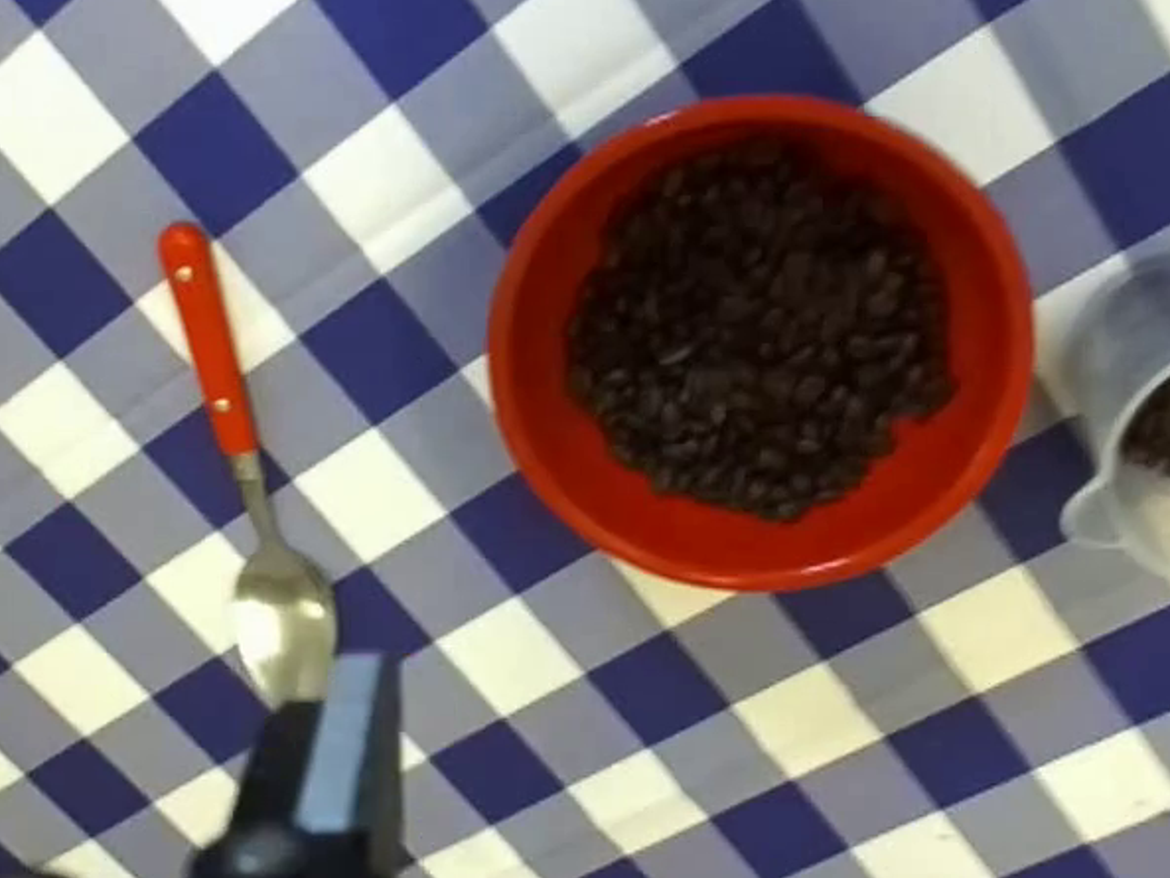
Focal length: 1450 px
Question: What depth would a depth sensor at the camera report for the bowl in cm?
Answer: Around 48 cm

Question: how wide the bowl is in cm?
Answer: Around 16 cm

